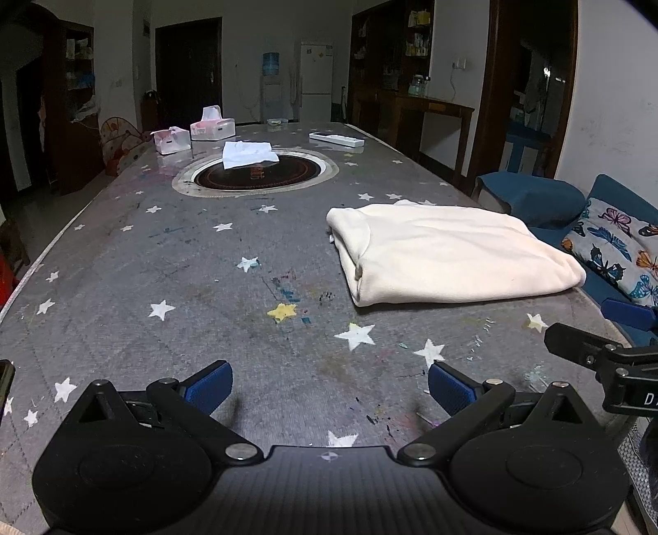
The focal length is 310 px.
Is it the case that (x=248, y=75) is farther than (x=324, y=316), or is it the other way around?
(x=248, y=75)

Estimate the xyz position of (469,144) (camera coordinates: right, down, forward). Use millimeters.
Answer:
(1179, -1236, 2214)

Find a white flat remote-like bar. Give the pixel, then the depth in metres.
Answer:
(336, 139), 0.709 metres

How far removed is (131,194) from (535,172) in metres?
3.64

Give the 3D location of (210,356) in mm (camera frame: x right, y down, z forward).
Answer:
(-84, 46, 197)

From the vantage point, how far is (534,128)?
2675 millimetres

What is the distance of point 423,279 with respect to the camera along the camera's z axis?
24.0 cm

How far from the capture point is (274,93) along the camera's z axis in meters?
3.99

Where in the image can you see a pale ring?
(255, 173)

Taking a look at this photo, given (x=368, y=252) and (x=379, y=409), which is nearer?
(x=379, y=409)

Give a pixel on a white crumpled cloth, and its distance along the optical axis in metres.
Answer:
[249,154], 0.607 metres

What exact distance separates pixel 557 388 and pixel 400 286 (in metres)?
0.16

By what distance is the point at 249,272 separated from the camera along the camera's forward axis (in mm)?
275

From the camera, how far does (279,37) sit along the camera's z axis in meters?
3.45

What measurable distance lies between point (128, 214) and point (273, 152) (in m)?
0.34

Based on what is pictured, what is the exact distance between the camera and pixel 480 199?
1206 mm

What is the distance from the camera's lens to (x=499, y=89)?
5.893ft

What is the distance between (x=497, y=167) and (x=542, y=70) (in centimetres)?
185.3

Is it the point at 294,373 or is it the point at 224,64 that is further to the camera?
the point at 224,64

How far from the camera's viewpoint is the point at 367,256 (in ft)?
0.81

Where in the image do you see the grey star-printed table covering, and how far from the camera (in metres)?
(185, 263), 0.282 metres
